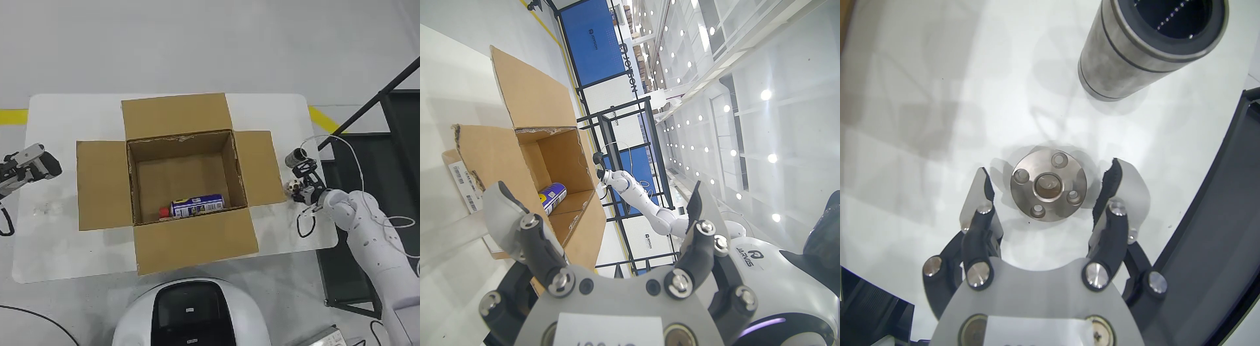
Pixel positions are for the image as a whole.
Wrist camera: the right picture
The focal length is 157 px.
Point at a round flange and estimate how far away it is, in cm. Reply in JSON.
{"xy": [1047, 187], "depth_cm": 11.3}
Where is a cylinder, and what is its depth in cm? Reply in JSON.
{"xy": [1129, 52], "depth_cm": 6.1}
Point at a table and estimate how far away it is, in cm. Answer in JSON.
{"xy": [921, 98], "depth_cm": 12.7}
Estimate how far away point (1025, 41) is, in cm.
11.5
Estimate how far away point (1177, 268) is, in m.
0.36
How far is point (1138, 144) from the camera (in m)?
0.12
